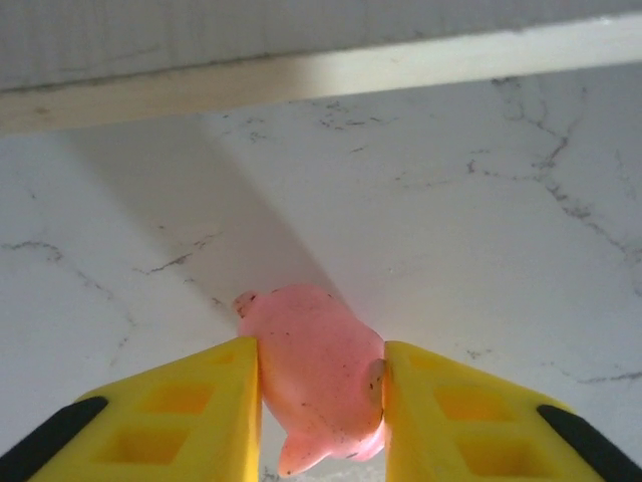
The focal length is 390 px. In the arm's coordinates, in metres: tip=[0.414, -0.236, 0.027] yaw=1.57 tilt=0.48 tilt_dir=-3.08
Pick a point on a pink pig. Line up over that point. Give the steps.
Pink pig: at (301, 332)
Spot straight below the gripper: (323, 361)
Error right in the picture ≈ -0.005 m
Error up in the picture ≈ 0.008 m
Picture right, in the arm's axes = (cos(yaw), sin(yaw)) = (cos(1.57), sin(1.57)) = (0.001, 1.000)
Picture up, in the arm's axes = (-sin(yaw), cos(yaw)) = (-1.000, 0.001)
Move = error right * picture right + error up * picture up = -0.005 * (0.001, 1.000) + 0.008 * (-1.000, 0.001) = (-0.008, -0.005) m
Goal = tip + move = (0.414, -0.236) + (-0.008, -0.005) = (0.406, -0.241) m
Distance to move = sqrt((-0.008)^2 + (-0.005)^2) = 0.009 m
Lined up before the move (within 0.02 m)? 0.009 < 0.02, so yes
